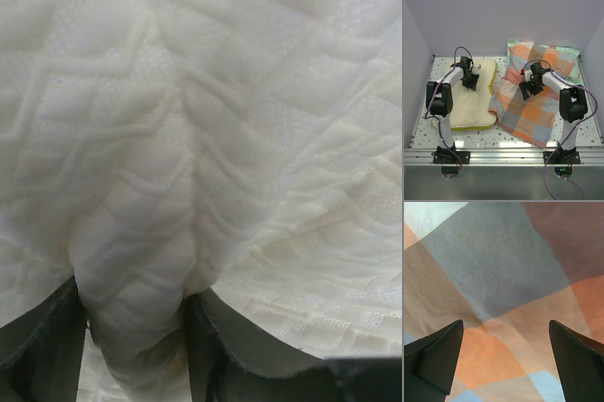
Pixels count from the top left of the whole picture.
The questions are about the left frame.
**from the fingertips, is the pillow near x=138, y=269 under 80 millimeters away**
yes

